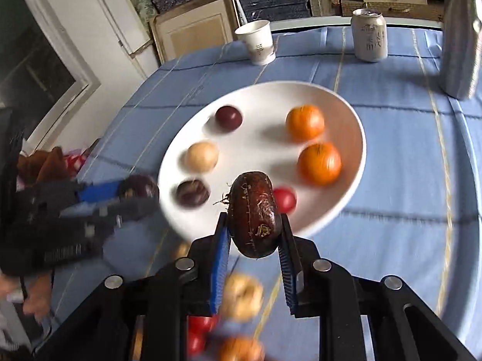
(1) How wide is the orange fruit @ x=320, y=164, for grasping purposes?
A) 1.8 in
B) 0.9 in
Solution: A)
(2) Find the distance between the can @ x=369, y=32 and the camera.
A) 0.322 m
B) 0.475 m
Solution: A)
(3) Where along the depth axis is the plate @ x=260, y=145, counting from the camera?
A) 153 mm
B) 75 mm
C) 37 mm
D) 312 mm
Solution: D)
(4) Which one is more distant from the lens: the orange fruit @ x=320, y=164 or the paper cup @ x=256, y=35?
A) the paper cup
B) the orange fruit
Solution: A)
